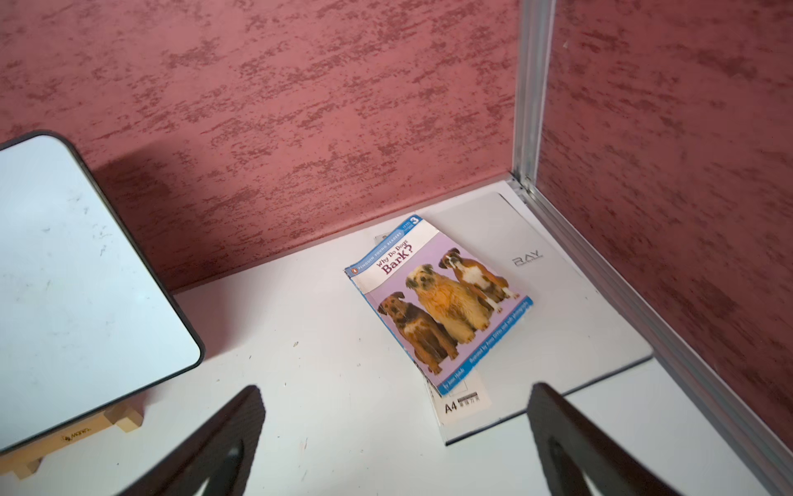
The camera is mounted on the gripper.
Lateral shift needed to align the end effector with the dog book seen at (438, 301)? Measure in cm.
Maybe 5.9 cm right.
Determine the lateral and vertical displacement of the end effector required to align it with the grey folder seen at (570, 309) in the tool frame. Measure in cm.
Move the gripper 21.2 cm right and 12.6 cm down.
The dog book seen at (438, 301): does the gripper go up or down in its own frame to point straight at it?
For pointing at the dog book seen at (438, 301), the required vertical shift in the tool frame is down.
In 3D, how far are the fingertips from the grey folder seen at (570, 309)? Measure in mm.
It's 320 mm.
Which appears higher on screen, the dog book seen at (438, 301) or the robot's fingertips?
In the photo, the dog book seen at (438, 301) appears higher than the robot's fingertips.
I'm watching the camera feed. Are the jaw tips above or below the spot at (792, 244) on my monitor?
In the photo, the jaw tips are below the spot at (792, 244).
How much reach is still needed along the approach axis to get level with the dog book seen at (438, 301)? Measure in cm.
Looks like 23.5 cm.
